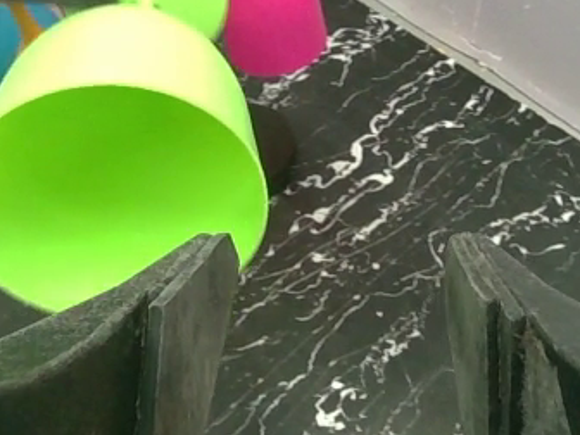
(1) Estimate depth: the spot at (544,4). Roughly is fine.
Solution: Roughly 0.65 m from the viewpoint.
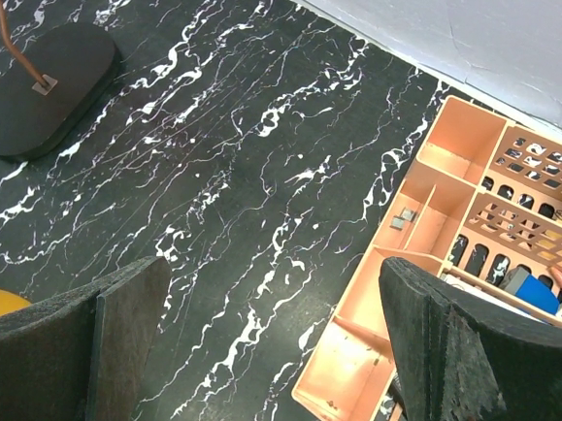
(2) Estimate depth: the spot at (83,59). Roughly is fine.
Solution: Roughly 0.51 m from the viewpoint.
